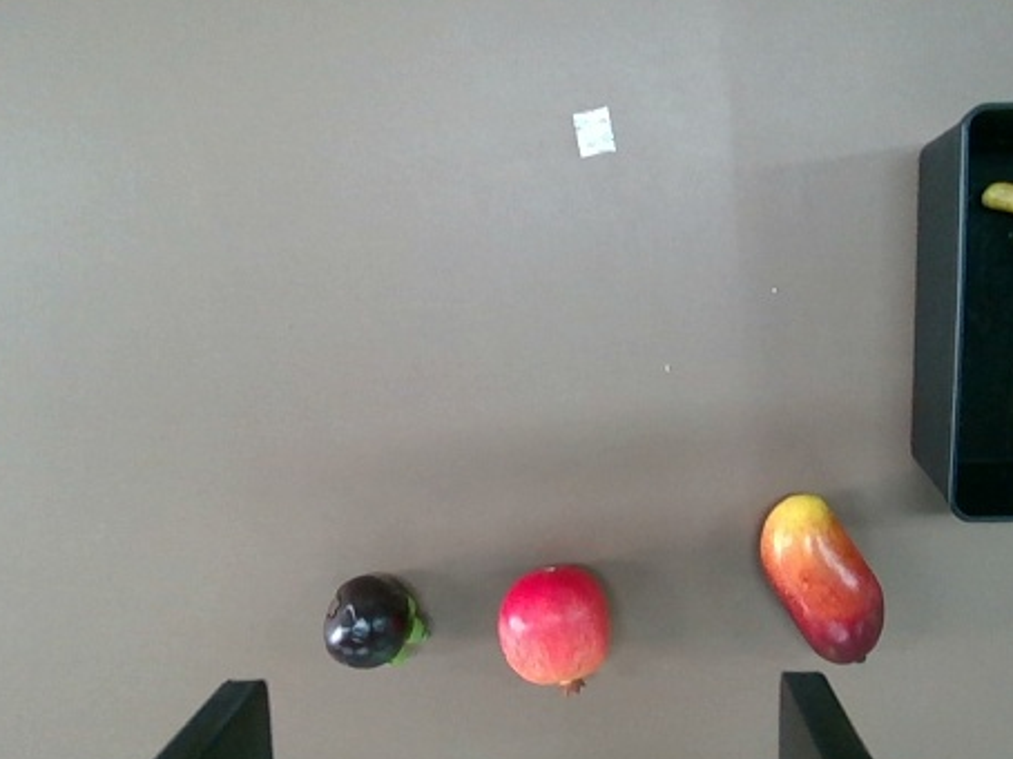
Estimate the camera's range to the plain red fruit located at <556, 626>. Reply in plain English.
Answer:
The plain red fruit located at <556, 626> lies at roughly 0.559 m from the camera.
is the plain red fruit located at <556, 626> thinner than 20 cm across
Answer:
Yes
